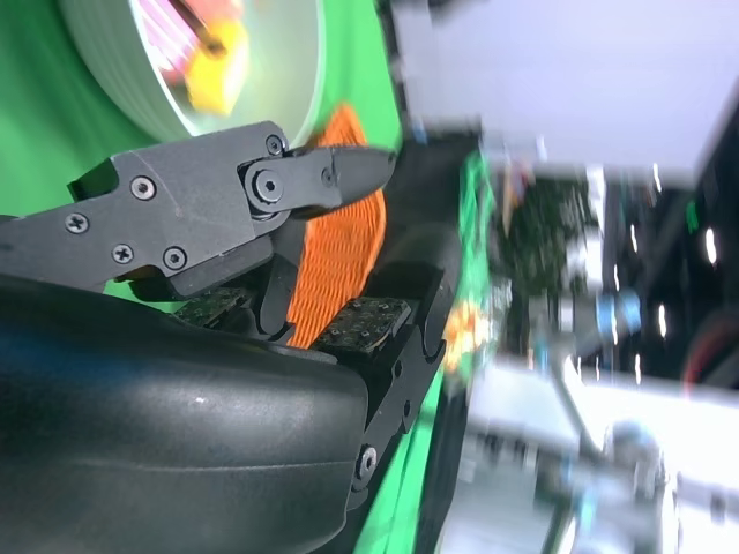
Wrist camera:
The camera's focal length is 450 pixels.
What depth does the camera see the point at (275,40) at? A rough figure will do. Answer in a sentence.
Relative to the camera, the point at (275,40) sits at a depth of 0.38 m.
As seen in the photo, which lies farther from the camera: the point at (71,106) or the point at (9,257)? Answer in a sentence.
Of the point at (71,106) and the point at (9,257), the camera is farther from the point at (71,106).
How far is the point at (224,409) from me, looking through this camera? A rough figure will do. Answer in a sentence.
Measured from the camera, the point at (224,409) is 0.07 m away.
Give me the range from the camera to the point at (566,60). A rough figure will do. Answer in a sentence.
The camera sees the point at (566,60) at a depth of 2.12 m.
